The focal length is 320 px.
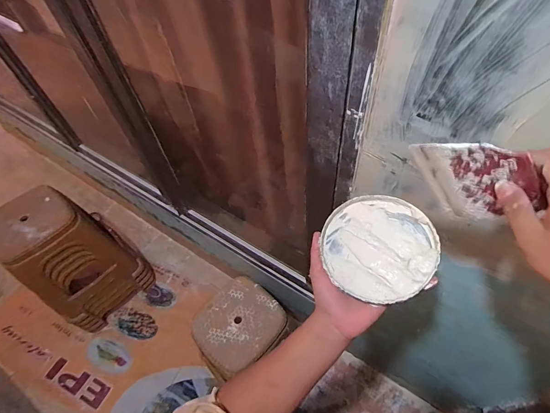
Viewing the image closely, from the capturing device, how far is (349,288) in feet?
1.251

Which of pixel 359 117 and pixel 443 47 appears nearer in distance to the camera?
pixel 443 47

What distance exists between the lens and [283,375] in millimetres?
400

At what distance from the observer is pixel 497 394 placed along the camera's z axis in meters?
0.821

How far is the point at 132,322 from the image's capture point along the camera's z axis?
1.510 meters

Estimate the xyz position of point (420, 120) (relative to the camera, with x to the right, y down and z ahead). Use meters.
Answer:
(0.199, -0.117, 0.413)

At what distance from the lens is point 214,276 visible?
161.3 centimetres

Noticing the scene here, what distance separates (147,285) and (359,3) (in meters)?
1.575

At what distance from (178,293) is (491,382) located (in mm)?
1307

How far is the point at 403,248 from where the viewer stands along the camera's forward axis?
0.405m

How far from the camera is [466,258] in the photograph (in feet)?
1.805

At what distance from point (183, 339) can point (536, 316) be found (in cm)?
137.6

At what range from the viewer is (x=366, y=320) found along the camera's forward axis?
14.86 inches

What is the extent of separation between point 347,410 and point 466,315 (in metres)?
0.841

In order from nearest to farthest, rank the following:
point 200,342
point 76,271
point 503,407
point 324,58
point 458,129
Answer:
1. point 458,129
2. point 324,58
3. point 503,407
4. point 200,342
5. point 76,271

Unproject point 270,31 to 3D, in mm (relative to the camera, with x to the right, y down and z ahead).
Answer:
(-8, -424, 775)

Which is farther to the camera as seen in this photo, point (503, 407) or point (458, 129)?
point (503, 407)

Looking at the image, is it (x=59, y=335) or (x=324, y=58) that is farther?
(x=59, y=335)

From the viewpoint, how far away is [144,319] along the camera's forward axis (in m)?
1.519

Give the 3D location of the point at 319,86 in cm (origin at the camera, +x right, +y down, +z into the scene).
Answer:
(7.1, -18.7, 49.2)

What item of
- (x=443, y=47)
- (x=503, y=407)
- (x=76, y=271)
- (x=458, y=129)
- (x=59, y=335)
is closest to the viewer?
(x=443, y=47)

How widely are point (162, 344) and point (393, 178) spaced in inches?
53.38

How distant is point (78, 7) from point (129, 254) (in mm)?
945
